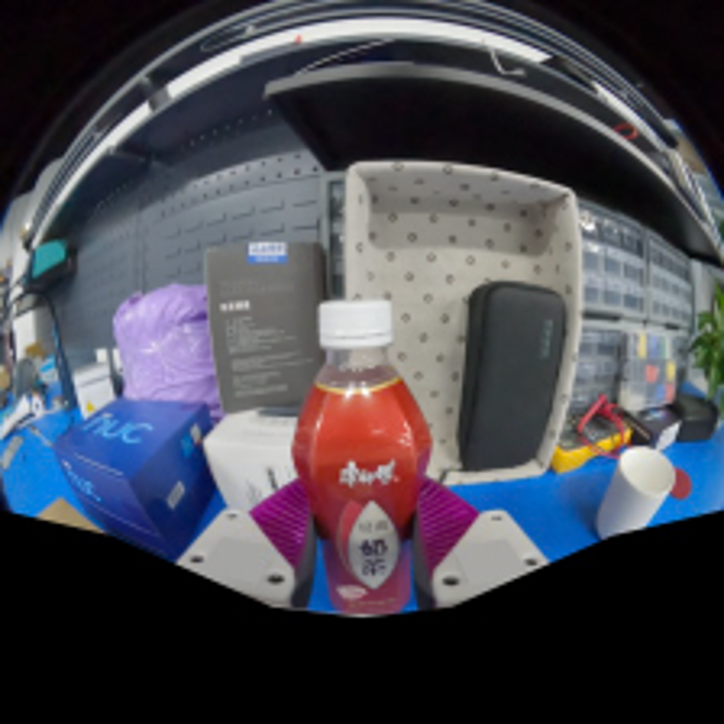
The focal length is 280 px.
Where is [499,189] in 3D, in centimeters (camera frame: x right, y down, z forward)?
(14.6, -18.5, 23.7)

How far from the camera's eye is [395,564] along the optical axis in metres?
0.120

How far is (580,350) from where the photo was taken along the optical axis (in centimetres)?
33.7

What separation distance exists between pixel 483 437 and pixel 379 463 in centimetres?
23.6

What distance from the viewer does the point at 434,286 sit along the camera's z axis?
0.322 meters

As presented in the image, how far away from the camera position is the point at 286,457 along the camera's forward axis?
0.251m

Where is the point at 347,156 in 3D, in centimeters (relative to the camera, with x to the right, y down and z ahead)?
(-2.7, -34.1, 38.2)

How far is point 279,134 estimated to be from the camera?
439 millimetres

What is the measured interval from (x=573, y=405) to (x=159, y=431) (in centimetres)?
57.0

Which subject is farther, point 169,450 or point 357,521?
point 169,450

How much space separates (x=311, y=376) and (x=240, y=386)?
3.49 inches

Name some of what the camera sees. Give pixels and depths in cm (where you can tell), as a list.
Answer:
- white paper cup (638, 492)
- green plant (709, 350)
- blue table (557, 518): 21.6 cm
- blue carton (137, 463): 17.3 cm
- dotted fabric box (454, 260): 31.1 cm
- black flat case (512, 370): 26.3 cm

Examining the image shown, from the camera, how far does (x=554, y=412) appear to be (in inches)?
10.98

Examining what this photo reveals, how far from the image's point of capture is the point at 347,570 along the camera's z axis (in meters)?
0.119

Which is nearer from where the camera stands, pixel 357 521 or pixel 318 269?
pixel 357 521

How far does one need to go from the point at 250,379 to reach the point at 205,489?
15.2 centimetres

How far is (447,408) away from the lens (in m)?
0.363

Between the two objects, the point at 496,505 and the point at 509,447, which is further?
the point at 509,447
